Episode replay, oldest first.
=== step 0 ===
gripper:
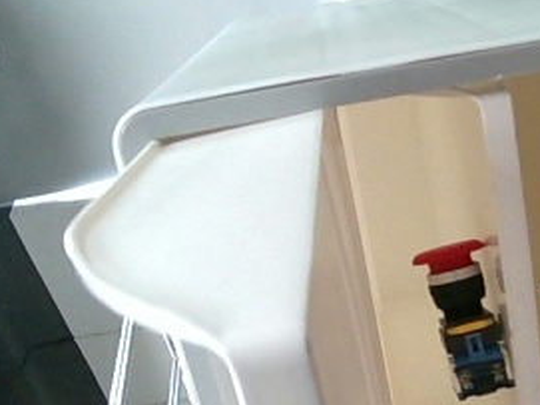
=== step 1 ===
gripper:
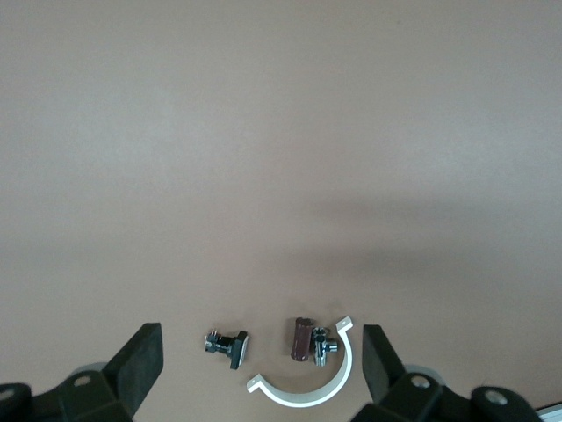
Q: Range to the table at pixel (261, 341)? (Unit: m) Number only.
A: 0.554
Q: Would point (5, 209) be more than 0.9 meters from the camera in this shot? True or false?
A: False.
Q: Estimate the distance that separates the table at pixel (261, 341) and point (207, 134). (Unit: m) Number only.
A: 0.339
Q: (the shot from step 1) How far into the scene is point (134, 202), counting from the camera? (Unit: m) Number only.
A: 0.517
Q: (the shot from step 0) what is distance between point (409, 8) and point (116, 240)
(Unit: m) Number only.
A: 0.294
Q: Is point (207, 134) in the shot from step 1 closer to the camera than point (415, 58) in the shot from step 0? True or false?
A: False.
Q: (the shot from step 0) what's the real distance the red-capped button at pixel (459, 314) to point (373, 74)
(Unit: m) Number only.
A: 0.165
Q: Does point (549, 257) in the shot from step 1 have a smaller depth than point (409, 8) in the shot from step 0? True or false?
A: False.
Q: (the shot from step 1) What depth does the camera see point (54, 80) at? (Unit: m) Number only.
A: 0.489
